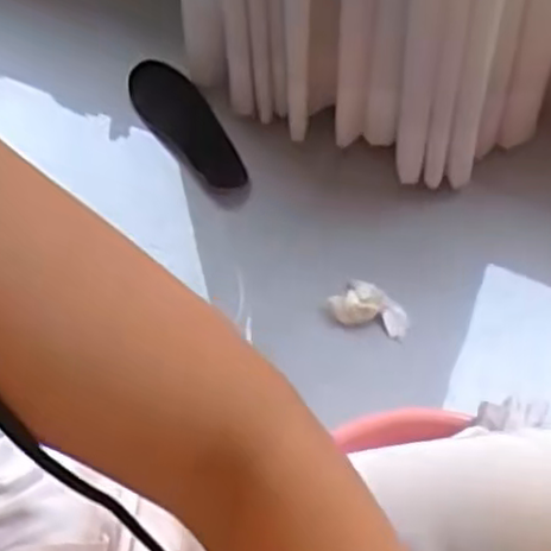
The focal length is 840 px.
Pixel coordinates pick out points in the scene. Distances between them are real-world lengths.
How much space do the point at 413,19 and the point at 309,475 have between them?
0.764m

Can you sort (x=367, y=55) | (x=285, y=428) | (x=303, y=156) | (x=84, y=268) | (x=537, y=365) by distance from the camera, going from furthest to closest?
(x=303, y=156)
(x=367, y=55)
(x=537, y=365)
(x=285, y=428)
(x=84, y=268)

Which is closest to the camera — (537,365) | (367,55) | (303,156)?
(537,365)

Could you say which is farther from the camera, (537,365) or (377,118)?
(377,118)

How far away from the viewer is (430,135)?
42.91 inches

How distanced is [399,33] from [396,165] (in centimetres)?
18.7

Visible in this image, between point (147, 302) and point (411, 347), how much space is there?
0.754 meters

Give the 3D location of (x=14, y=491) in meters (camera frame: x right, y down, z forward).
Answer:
(-0.134, 0.111, 0.424)

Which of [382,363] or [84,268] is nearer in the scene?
[84,268]

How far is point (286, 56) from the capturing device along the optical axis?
1070 millimetres

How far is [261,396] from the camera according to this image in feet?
0.915

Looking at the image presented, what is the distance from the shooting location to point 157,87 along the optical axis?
3.896ft

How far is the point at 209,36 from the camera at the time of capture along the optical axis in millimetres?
1131

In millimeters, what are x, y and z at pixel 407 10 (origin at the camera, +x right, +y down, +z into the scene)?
(144, -286, 946)

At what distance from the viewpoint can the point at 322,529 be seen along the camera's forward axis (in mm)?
285

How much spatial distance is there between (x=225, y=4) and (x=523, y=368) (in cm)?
57.2

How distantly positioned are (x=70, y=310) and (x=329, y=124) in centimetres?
97.6

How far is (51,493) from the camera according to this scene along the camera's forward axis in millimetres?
420

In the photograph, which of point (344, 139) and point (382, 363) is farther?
point (344, 139)

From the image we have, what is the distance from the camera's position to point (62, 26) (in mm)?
1238

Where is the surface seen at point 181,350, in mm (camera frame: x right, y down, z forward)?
(-30, 24, 264)

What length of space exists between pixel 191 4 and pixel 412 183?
365 mm

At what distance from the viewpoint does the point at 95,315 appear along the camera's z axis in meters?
0.246
